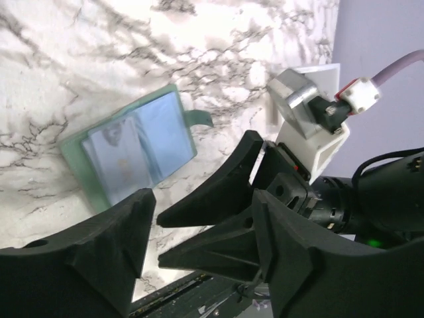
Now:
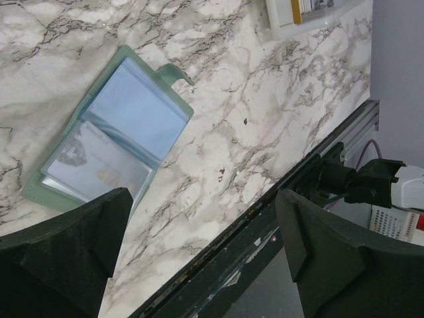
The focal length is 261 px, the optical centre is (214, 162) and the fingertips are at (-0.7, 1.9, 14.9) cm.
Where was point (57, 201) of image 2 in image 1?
[81, 165]
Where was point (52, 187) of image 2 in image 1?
[86, 151]
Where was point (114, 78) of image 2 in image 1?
[160, 100]
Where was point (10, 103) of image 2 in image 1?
[88, 78]
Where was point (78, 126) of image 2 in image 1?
[125, 117]
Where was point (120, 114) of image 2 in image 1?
[153, 126]
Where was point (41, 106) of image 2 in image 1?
[105, 91]
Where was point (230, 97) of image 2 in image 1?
[222, 158]
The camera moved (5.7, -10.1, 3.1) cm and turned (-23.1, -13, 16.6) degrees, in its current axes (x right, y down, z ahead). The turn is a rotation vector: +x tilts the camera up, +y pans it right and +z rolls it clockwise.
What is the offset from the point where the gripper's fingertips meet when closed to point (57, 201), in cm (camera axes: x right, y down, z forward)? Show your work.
Same point in image 1: (81, 165)
Lens distortion: small
Corrected for the turn = (81, 165) rotated by (23.1, 13, -16.6) degrees = (135, 90)
Disparity in y = 90 - 201 = -111 px
Pixels from centre = 90 - 162 = -72 px
Depth = (focal length * move down - pixels from centre * move ahead) / disparity = (261 * (-10.1) - (-72) * 3.1) / (-111) = (-2636.1 - (-223.2)) / (-111) = -2412.9 / (-111) = 21.7 cm
Right of the camera ≈ -13.2 cm
Down from the camera ≈ 3.3 cm
Offset = (right, down, depth) - fingertips = (-13.2, 3.3, 21.7) - (-0.7, 1.9, 14.9) = (-12.5, 1.4, 6.8) cm
Between the fingers? no
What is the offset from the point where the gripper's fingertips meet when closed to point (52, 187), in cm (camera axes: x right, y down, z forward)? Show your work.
Same point in image 1: (86, 151)
Lens distortion: small
Corrected for the turn = (86, 151) rotated by (23.1, 13, -16.6) degrees = (134, 75)
Disparity in y = 75 - 187 = -112 px
Pixels from centre = 75 - 162 = -87 px
Depth = (focal length * move down - pixels from centre * move ahead) / disparity = (261 * (-10.1) - (-87) * 3.1) / (-112) = (-2636.1 - (-269.7)) / (-112) = -2366.4 / (-112) = 21.1 cm
Right of the camera ≈ -13.2 cm
Down from the camera ≈ 2.1 cm
Offset = (right, down, depth) - fingertips = (-13.2, 2.1, 21.1) - (-0.7, 1.9, 14.9) = (-12.5, 0.2, 6.2) cm
Between the fingers? no
